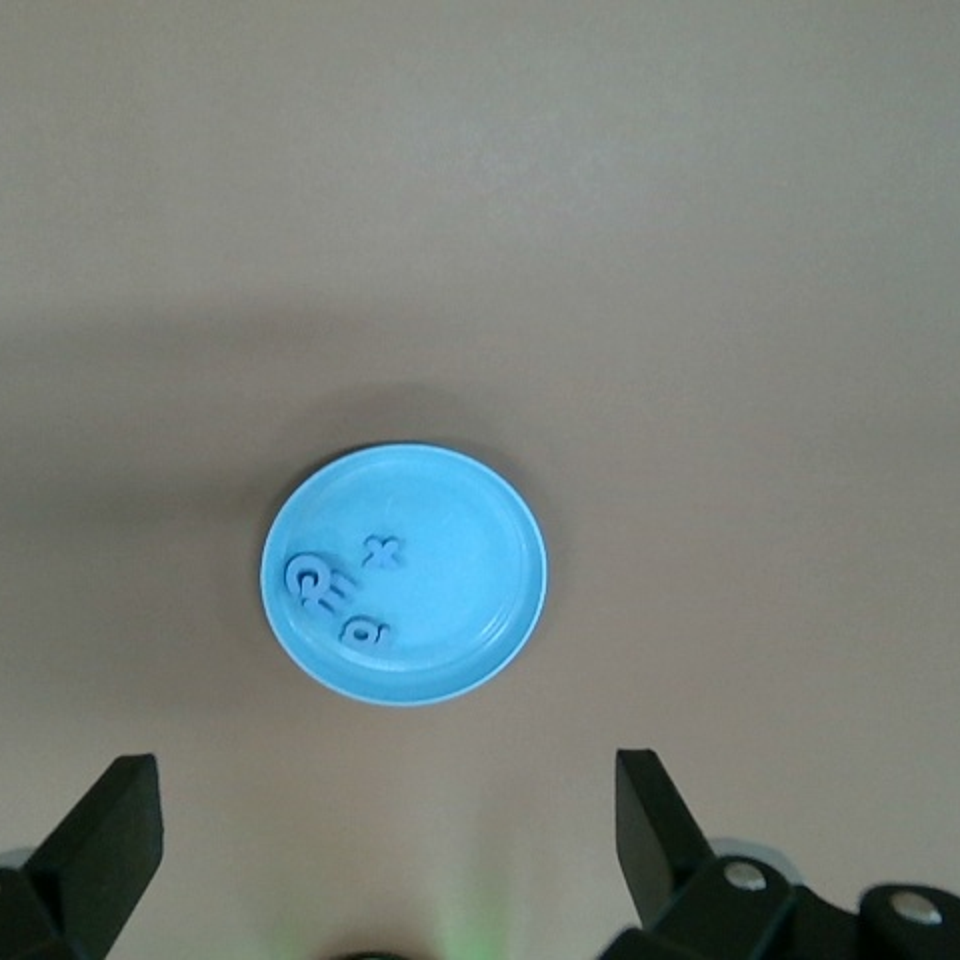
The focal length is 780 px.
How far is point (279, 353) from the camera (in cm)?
50.2
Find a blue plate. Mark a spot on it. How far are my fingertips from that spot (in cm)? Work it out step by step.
Where the fingertips would meet: pixel (388, 764), depth ≈ 16.4 cm
Blue plate: pixel (405, 555), depth ≈ 54.5 cm
Forward = object depth - fingertip depth = 54.5 - 16.4 = 38.1 cm
Right of the fingertips ≈ -1.3 cm
Down from the fingertips ≈ -0.9 cm
Total distance = √(forward² + right² + down²) = √(38.1² + (-1.3)² + (-0.9)²) = 38.1 cm
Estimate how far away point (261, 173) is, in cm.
46.8
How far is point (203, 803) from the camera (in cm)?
60.5
